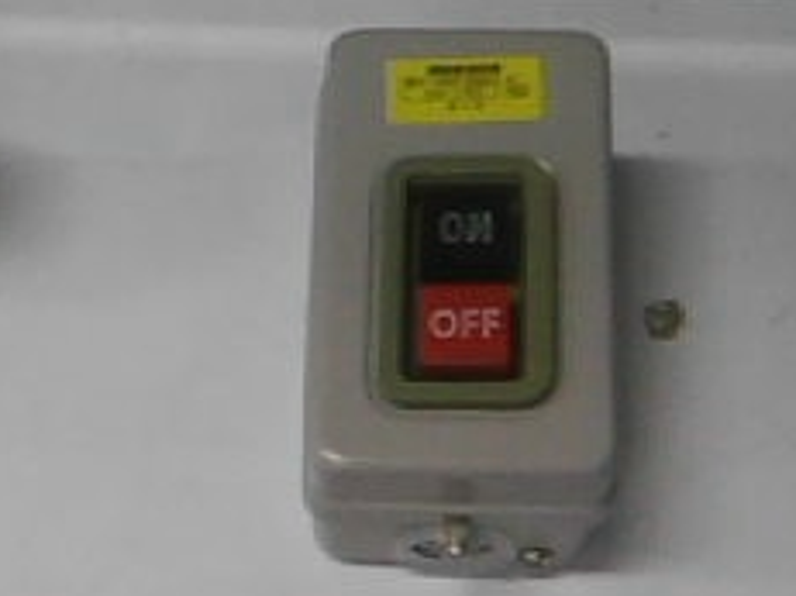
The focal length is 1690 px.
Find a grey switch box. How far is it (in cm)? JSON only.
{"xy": [460, 408], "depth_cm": 31.1}
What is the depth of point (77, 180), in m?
0.39
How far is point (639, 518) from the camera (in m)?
0.36
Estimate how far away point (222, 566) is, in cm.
35.5
